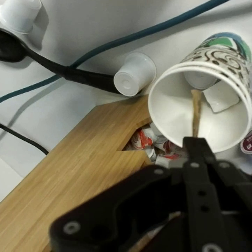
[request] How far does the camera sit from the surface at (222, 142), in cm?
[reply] approximately 22.9 cm
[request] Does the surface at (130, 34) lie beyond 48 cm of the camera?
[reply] no
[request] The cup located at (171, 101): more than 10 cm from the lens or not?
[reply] yes
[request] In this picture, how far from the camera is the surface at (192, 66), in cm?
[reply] approximately 19.1 cm
